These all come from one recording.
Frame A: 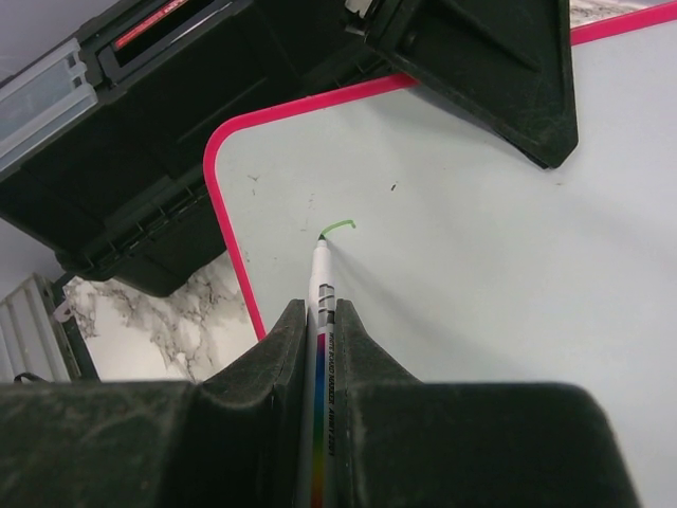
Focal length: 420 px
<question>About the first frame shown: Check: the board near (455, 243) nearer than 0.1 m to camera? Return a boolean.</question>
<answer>False</answer>
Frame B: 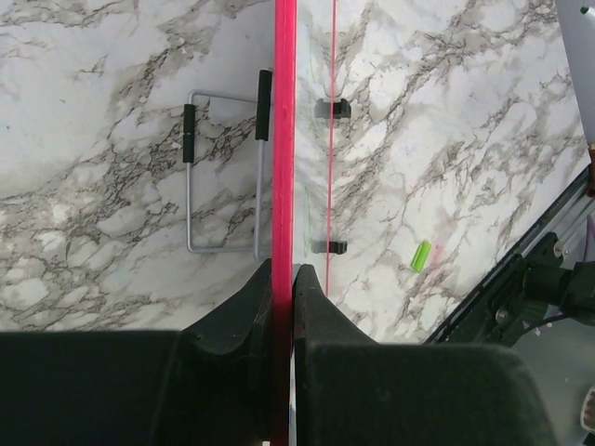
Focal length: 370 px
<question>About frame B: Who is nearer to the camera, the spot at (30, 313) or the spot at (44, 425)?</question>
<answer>spot at (44, 425)</answer>
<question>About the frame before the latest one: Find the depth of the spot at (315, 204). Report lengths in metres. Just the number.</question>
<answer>0.188</answer>
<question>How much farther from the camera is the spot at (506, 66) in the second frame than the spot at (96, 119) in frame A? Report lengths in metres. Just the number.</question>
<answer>0.229</answer>
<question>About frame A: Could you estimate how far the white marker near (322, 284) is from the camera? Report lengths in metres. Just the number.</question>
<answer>0.157</answer>
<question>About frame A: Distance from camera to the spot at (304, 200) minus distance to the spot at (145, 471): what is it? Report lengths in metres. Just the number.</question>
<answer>0.155</answer>
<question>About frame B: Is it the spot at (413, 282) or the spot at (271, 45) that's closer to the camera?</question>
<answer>spot at (271, 45)</answer>
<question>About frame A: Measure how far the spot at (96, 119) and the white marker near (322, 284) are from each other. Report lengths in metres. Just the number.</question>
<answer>0.267</answer>
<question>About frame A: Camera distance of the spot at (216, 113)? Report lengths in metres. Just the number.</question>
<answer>0.353</answer>
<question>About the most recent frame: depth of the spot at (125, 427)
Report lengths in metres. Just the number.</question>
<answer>0.029</answer>
